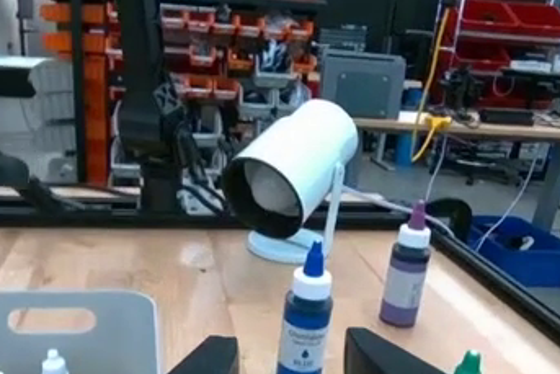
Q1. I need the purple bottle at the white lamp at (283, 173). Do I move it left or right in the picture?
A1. Left

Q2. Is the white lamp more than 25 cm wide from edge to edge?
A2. No

